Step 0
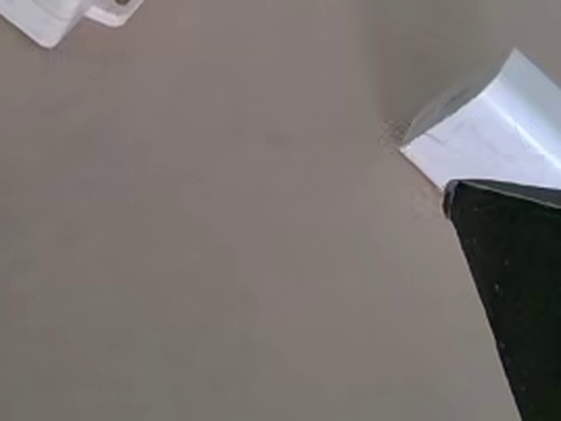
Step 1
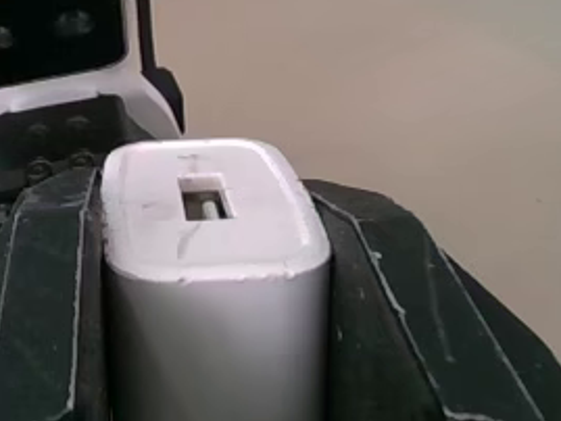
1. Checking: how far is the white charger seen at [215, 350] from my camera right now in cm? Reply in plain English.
The distance between the lens and the white charger seen at [215, 350] is 7.8 cm.
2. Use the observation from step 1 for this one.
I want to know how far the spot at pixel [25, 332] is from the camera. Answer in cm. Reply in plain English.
From where the picture was taken, the spot at pixel [25, 332] is about 6.2 cm away.
